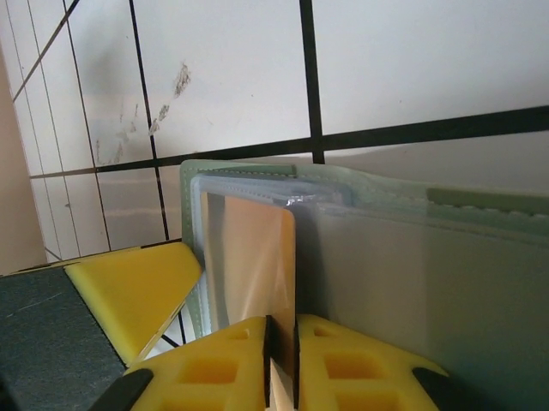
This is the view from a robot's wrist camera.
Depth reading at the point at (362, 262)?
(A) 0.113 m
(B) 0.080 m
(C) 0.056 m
B

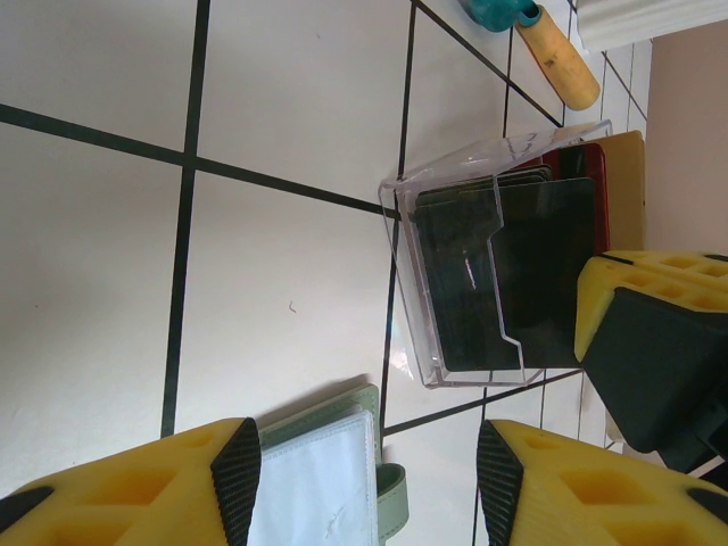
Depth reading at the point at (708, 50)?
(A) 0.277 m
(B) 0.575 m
B

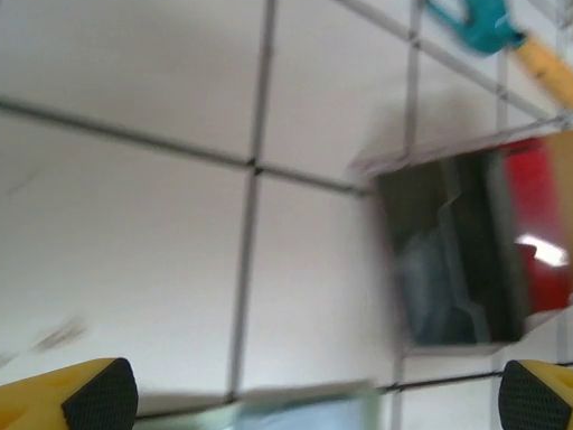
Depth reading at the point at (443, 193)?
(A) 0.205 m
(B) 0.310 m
A

